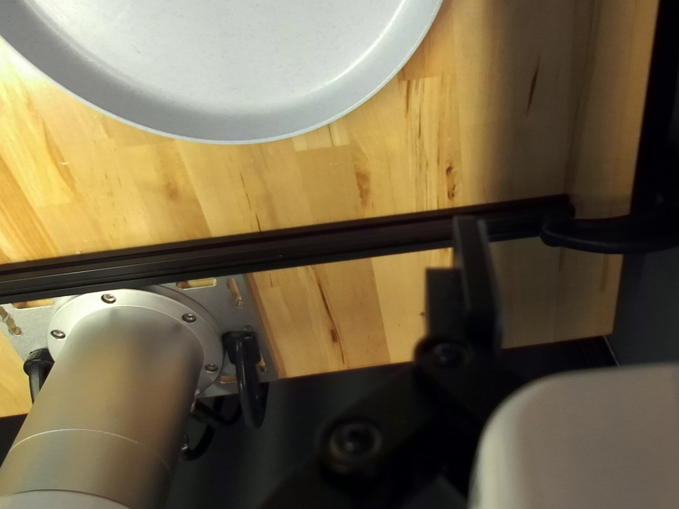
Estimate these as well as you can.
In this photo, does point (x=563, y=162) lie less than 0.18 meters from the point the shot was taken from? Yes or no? no
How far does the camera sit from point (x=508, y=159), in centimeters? I'd estimate 37.9 centimeters.
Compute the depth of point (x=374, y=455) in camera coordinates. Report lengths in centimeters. 9.1 centimeters.
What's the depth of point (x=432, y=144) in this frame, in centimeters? The depth is 37.4 centimeters.
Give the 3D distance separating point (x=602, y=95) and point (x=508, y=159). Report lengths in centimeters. Estimated: 6.9 centimeters.
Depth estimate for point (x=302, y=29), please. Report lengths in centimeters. Its depth is about 33.0 centimeters.
